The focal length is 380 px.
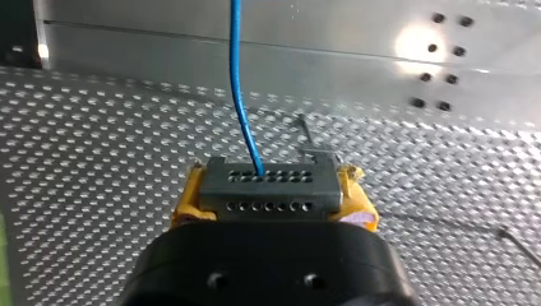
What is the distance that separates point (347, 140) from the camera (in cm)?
45.3

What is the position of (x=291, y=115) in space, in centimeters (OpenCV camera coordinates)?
(2.6, -4.9, 44.1)

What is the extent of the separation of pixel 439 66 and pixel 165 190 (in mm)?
351

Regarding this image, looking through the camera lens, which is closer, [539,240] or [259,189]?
[259,189]

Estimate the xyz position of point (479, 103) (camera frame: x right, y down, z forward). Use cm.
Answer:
(23.9, -6.1, 43.7)

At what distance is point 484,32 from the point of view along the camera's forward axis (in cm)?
41.0

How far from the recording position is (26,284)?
52.9 centimetres

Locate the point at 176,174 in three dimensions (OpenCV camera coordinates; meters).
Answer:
(-0.113, 0.020, 0.467)

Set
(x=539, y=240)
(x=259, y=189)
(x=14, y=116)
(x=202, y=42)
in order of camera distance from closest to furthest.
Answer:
(x=259, y=189)
(x=202, y=42)
(x=14, y=116)
(x=539, y=240)

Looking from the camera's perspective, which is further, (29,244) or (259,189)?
(29,244)

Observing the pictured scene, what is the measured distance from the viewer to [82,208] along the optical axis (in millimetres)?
484

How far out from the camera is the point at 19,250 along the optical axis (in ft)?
1.67

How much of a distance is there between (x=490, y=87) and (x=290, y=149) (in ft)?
0.77

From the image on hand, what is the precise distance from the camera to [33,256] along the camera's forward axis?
512 millimetres

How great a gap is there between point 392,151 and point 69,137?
0.38m

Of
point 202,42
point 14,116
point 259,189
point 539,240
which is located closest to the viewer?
point 259,189

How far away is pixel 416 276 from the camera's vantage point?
0.52 m

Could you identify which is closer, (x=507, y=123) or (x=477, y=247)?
(x=507, y=123)

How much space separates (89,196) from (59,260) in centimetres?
11.2

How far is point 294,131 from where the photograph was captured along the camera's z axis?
0.45 meters

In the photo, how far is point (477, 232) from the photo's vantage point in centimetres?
49.8

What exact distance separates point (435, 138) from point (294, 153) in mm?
168

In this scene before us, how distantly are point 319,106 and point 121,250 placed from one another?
1.047 feet
